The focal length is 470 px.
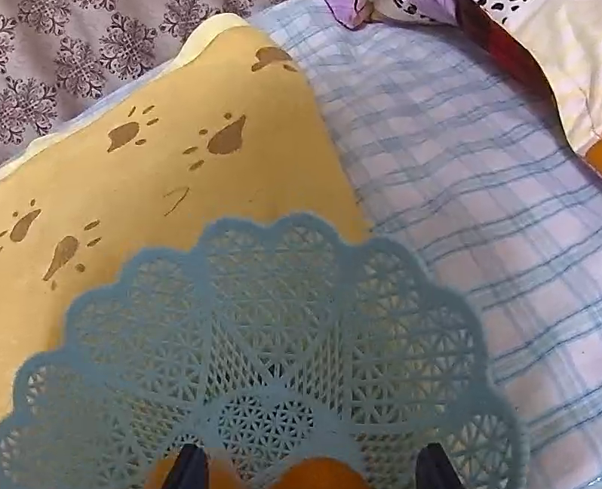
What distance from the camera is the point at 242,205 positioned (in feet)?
0.964

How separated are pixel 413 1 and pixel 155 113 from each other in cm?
26.6

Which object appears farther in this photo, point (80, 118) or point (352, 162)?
point (80, 118)

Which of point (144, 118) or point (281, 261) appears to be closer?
point (281, 261)

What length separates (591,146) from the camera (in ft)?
0.734

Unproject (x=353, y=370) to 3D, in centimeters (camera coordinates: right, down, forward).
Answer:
(2.1, 5.0, 18.2)

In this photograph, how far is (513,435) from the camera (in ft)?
0.333

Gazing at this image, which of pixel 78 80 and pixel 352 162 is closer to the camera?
pixel 352 162

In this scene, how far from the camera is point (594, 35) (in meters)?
0.227

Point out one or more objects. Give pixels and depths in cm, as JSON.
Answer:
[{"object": "blue-and-white checked bed sheet", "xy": [578, 312], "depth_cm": 18.0}]

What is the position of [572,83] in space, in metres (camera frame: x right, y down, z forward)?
(0.157, -0.104, 0.231)

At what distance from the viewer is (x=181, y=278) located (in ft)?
0.710

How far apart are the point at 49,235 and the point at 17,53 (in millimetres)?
523

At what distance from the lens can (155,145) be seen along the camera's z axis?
0.403m

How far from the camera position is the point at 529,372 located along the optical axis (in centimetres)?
17.0

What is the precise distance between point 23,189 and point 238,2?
582 mm

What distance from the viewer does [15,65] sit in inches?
26.48

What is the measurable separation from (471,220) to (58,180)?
397mm
